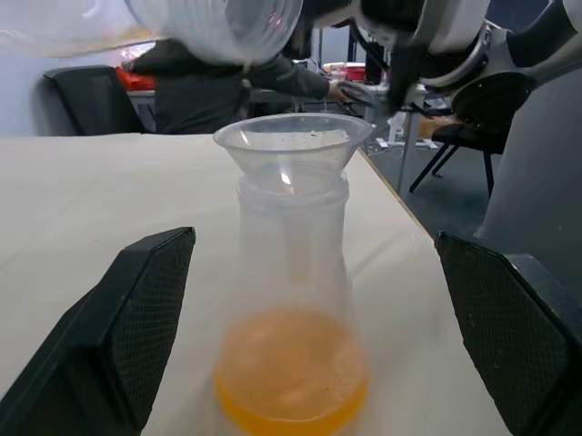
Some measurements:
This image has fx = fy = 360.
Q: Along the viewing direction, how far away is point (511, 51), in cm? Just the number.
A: 29.5
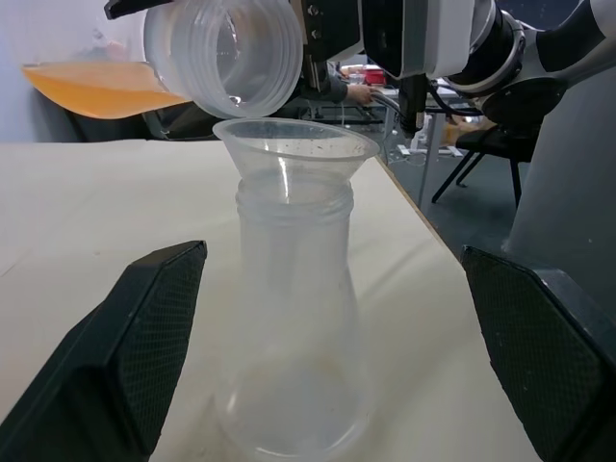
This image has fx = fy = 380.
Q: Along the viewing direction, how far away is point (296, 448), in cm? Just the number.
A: 17.8
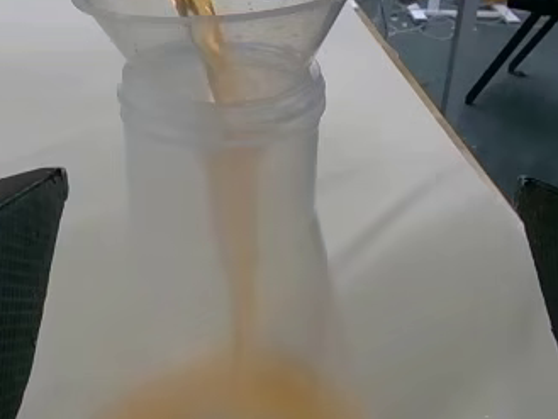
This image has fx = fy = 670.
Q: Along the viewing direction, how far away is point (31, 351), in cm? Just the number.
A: 8.6
